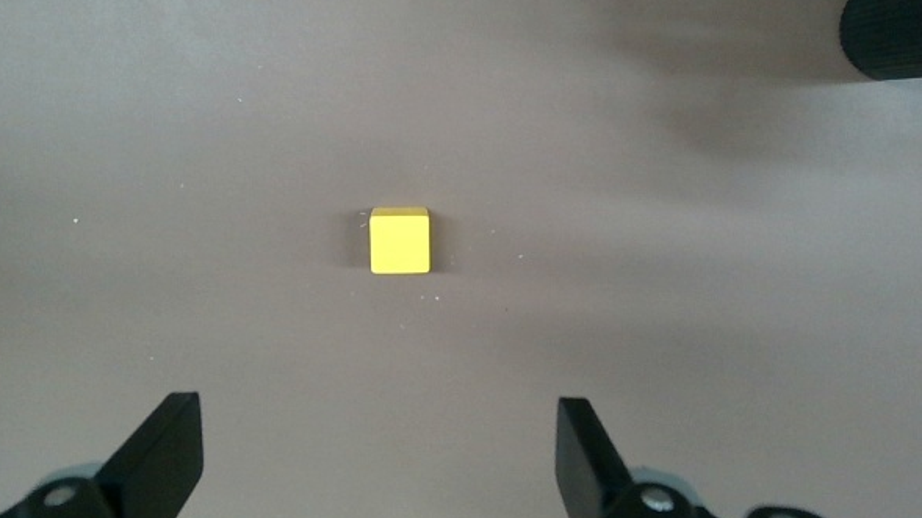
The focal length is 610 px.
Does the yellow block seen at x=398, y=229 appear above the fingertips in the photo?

Yes.

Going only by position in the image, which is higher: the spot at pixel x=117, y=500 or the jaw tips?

In the image, the jaw tips appear higher than the spot at pixel x=117, y=500.

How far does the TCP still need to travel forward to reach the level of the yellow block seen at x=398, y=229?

35 centimetres more.

